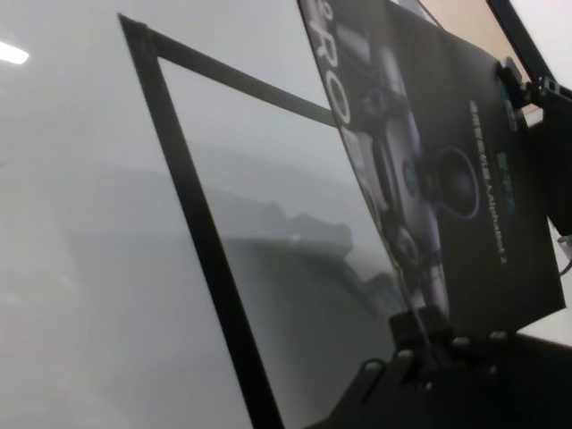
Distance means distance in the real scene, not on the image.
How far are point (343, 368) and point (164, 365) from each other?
108mm

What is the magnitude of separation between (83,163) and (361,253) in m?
0.191

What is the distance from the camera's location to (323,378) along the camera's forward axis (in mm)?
238

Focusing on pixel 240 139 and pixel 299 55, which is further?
pixel 299 55

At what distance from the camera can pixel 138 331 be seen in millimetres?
168

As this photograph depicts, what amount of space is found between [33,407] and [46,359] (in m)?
0.012

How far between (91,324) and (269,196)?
5.02 inches

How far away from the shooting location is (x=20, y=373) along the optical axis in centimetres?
13.6

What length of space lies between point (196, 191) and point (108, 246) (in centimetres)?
5.5

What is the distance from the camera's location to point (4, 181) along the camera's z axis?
154mm

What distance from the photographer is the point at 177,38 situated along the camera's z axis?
0.848 ft

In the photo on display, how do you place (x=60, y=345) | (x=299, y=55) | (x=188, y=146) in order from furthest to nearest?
(x=299, y=55) > (x=188, y=146) > (x=60, y=345)

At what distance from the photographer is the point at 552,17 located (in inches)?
54.52

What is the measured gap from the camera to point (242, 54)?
1.005ft

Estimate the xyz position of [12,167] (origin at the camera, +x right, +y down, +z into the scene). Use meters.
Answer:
(-0.081, -0.017, 0.158)

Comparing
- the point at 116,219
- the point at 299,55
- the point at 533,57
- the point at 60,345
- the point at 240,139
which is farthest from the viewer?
the point at 533,57

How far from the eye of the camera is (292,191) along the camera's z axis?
0.951ft

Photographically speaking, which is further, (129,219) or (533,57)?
(533,57)

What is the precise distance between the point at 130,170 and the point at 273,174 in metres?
0.098

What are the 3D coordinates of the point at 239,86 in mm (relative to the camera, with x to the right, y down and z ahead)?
(-29, -74, 289)

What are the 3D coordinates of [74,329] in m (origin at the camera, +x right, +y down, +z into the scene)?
(-0.061, 0.029, 0.152)

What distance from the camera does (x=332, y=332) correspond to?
26.1 centimetres

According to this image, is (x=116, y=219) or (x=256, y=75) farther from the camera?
(x=256, y=75)
